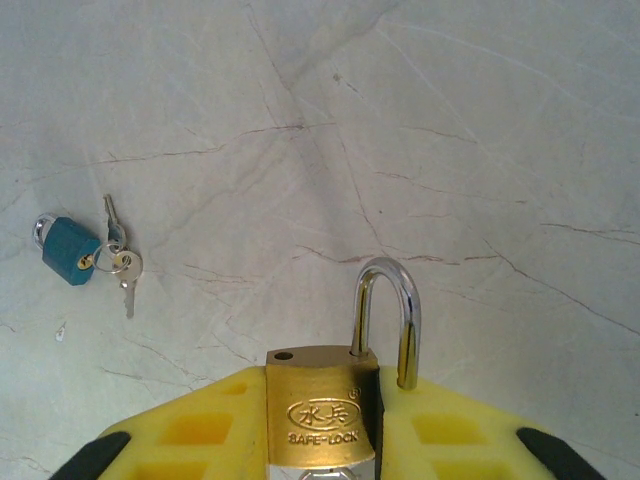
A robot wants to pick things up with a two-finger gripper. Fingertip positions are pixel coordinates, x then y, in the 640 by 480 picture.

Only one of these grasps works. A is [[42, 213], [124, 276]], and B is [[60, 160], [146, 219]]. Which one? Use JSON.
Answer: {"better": "A", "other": "misses"}

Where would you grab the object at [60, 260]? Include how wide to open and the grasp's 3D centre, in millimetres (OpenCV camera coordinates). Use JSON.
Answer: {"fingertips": [[38, 273], [124, 223]], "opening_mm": 66, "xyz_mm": [-115, 4, 189]}

